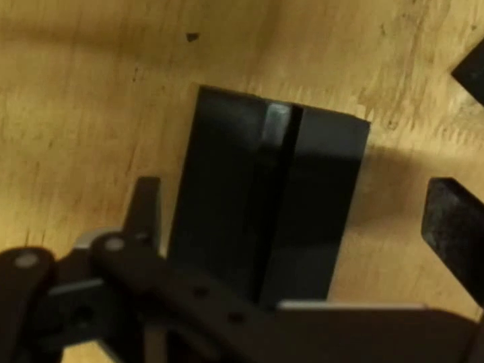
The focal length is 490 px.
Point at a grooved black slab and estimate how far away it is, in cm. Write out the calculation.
Location: (275, 152)
Opposite edges: (180, 183), (345, 218)
Size in pixels = sqrt((345 - 180)**2 + (218 - 183)**2) = 169 px
Physical size ~ 6.2 cm
Depth = focal length * physical size / size in pixels = 490 * 6.2 / 169 = 18.0 cm
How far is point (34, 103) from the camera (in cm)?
18.7
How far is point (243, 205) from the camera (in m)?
0.183
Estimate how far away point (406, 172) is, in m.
0.196
